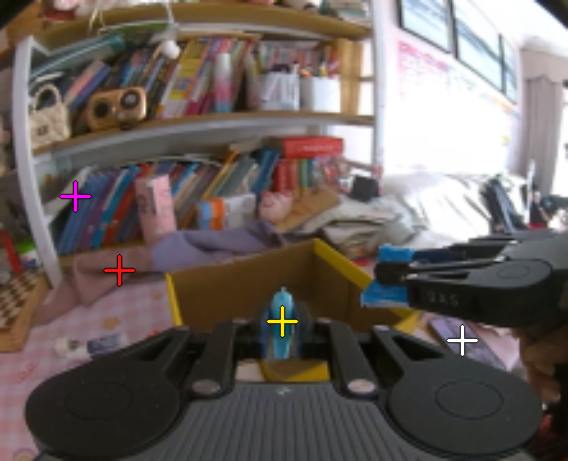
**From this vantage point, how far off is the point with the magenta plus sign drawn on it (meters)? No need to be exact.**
around 0.51 m

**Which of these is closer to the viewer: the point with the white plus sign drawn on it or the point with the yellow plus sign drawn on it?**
the point with the yellow plus sign drawn on it

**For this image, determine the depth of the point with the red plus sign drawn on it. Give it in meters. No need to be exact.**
around 0.48 m

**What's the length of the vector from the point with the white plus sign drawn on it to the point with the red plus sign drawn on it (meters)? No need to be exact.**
around 0.66 m

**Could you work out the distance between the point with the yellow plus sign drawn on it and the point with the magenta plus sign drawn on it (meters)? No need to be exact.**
around 0.67 m

